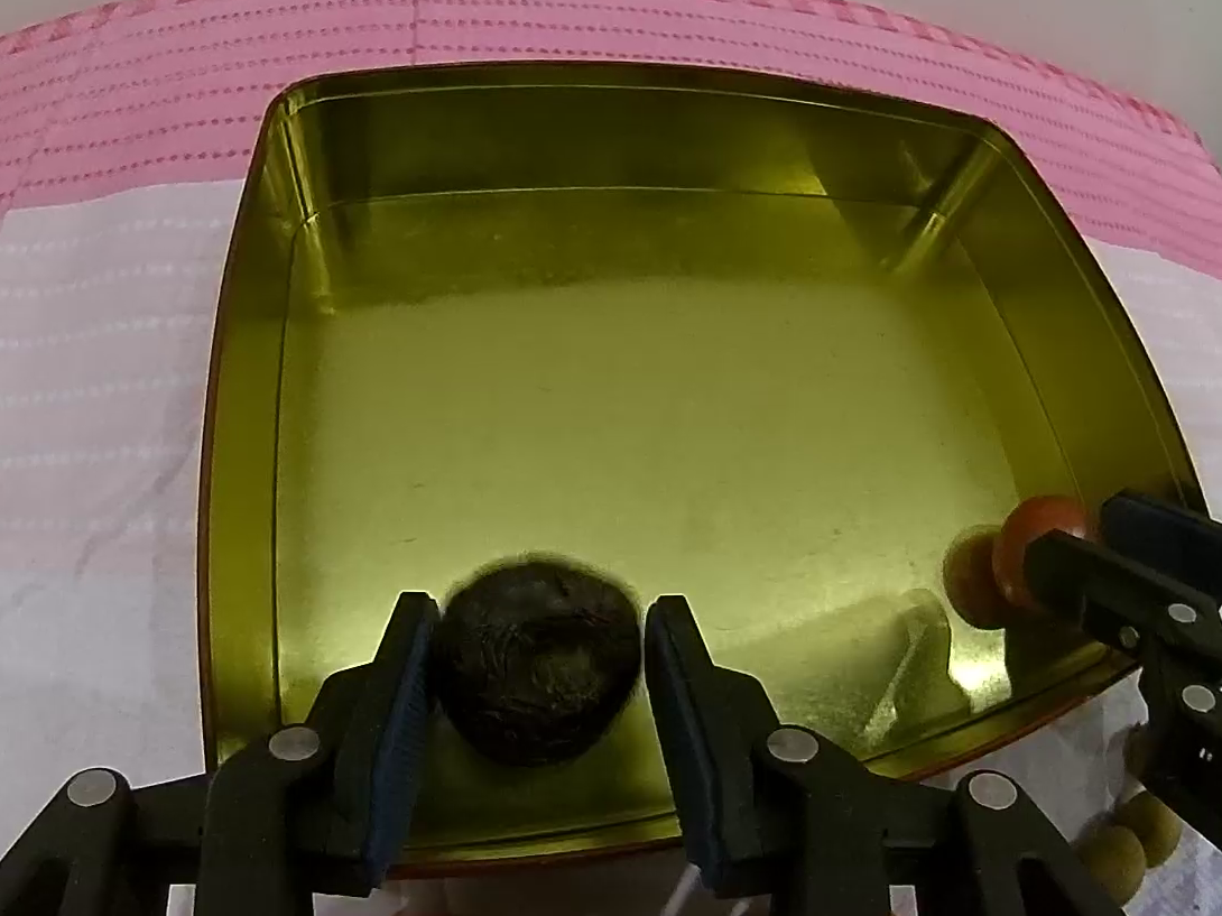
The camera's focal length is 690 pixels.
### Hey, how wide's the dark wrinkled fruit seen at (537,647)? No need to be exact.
About 3 centimeters.

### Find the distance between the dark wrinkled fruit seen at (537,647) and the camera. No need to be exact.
Roughly 10 centimeters.

